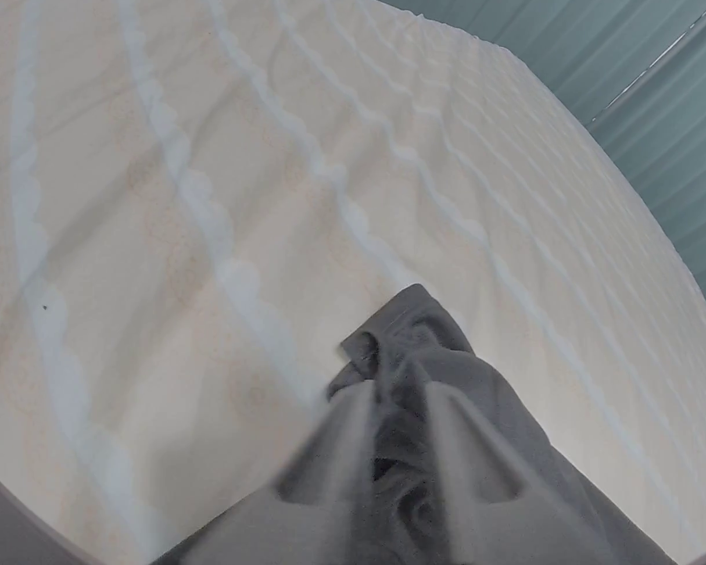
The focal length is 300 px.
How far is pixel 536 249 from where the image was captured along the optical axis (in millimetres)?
232

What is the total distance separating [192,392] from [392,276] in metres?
0.11

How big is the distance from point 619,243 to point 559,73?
112.3cm

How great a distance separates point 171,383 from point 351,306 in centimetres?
8.1

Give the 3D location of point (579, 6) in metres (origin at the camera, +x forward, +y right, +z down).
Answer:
(0.712, 0.933, -1.152)

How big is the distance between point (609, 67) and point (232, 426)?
5.135 feet

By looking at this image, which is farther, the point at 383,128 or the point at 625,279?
the point at 625,279

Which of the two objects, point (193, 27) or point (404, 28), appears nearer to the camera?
point (193, 27)

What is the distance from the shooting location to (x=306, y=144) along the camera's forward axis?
178 millimetres

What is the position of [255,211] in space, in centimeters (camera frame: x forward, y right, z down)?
(14.4, -4.9, -3.4)

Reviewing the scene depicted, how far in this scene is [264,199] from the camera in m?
0.15

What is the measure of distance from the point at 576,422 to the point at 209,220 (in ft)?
0.83

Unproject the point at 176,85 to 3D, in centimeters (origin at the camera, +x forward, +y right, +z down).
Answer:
(15.3, -11.6, -11.7)

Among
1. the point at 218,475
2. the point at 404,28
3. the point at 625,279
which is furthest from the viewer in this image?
the point at 404,28

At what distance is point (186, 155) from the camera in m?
0.14

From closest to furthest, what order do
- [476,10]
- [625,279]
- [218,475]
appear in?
[218,475], [625,279], [476,10]

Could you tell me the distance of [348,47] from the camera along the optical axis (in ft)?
0.87

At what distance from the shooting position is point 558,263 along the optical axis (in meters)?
0.24

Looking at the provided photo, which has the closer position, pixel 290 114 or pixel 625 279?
pixel 290 114

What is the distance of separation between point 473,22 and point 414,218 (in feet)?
5.31

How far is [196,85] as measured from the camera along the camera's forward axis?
16.0cm

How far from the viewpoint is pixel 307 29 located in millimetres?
243

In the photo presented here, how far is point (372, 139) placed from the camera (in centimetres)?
20.6
